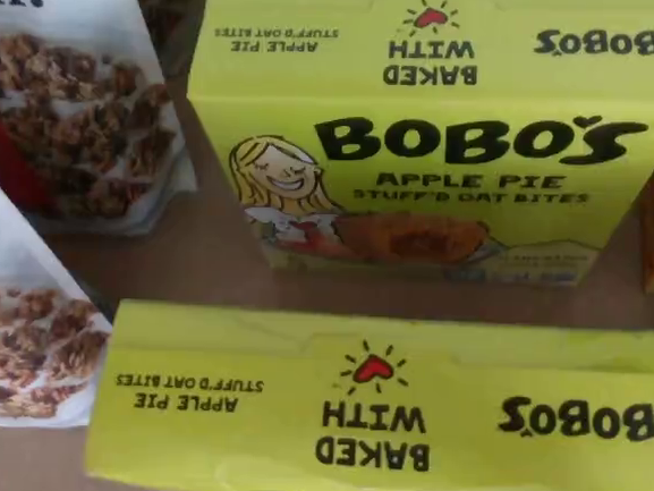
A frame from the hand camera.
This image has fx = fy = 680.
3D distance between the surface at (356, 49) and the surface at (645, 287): 0.20 m.
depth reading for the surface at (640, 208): 0.35 m.
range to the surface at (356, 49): 0.22 m.
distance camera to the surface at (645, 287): 0.33 m.
